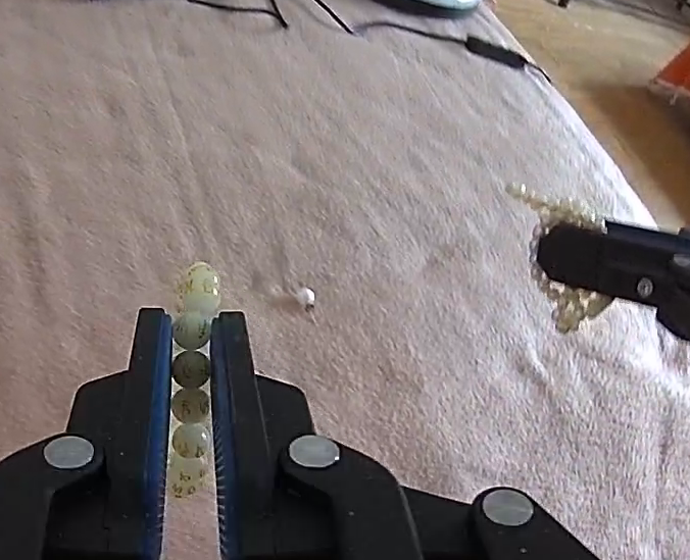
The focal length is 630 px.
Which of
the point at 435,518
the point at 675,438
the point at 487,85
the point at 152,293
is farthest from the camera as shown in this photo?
the point at 487,85

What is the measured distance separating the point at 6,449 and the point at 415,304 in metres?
0.226

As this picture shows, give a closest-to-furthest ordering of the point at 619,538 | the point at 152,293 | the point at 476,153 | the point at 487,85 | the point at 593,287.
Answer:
the point at 593,287 → the point at 152,293 → the point at 619,538 → the point at 476,153 → the point at 487,85

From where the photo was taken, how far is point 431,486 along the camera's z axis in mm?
298

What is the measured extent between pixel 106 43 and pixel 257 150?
5.06 inches

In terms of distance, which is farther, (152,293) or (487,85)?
(487,85)

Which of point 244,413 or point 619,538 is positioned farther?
point 619,538

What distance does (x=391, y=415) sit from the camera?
31.1cm

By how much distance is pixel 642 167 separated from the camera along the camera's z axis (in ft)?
4.504

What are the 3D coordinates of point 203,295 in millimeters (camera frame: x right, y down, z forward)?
(-28, 3, 123)

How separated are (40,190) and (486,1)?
0.605 m

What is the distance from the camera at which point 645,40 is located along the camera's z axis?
2005 millimetres

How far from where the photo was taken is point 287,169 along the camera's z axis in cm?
37.5

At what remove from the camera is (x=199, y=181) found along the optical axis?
1.119 ft

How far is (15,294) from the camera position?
25.6cm

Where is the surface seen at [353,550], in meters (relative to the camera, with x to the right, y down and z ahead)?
(0.002, 0.029, 0.064)

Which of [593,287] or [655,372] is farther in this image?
[655,372]

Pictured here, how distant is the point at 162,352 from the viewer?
4.01 inches

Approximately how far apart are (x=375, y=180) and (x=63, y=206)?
0.197m

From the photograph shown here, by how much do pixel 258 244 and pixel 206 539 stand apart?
15.9 centimetres

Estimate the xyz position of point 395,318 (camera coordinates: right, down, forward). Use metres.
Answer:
(0.028, 0.021, 0.345)

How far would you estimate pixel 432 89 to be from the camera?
0.502 meters

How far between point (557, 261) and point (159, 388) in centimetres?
13.7
